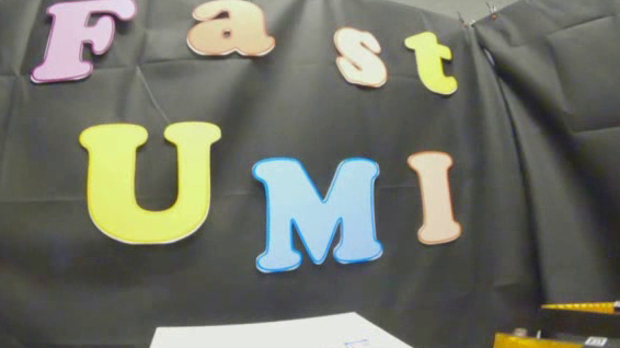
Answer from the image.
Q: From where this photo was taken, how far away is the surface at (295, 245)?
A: The depth is 88.2 cm.
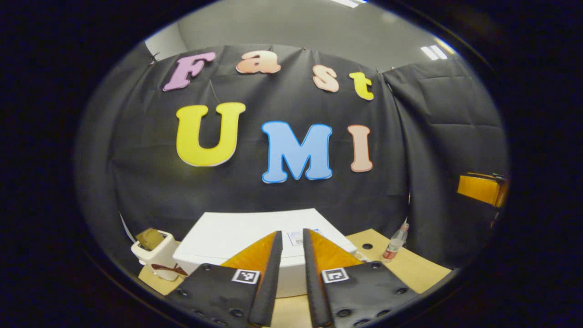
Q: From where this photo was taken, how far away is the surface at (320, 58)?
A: The depth is 73.3 cm.
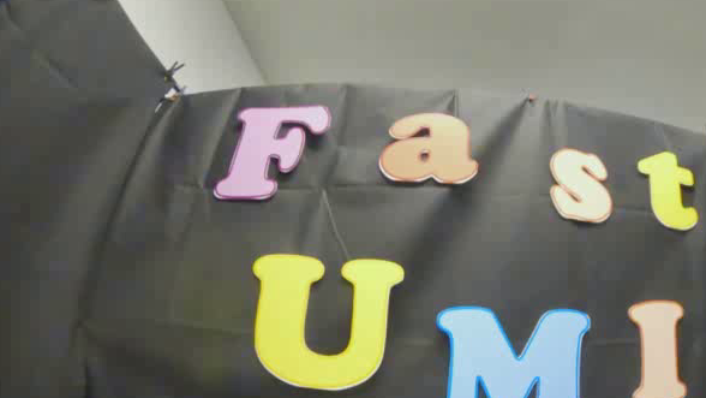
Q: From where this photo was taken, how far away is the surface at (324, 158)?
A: The depth is 105.2 cm.
